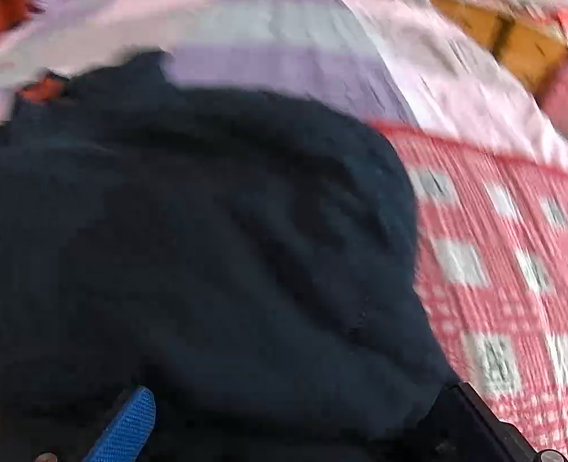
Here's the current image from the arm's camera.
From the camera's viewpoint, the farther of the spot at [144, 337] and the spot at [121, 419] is the spot at [144, 337].
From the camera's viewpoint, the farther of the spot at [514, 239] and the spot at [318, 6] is the spot at [318, 6].
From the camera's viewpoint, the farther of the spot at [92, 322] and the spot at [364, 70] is the spot at [364, 70].
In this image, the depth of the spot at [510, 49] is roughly 1310 millimetres.
